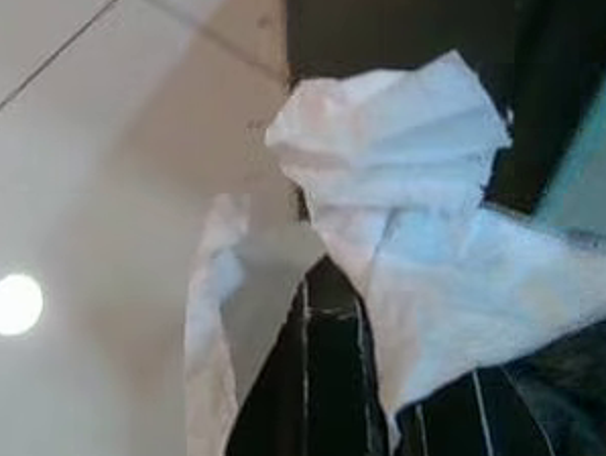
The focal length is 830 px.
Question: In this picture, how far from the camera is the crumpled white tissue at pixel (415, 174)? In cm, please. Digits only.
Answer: 8.8

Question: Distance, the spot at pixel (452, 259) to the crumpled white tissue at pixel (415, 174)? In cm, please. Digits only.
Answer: 1.0

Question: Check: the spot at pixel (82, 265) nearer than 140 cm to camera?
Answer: yes

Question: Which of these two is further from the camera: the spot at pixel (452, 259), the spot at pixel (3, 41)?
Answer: spot at pixel (3, 41)

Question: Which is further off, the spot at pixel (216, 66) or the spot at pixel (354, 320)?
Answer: spot at pixel (216, 66)

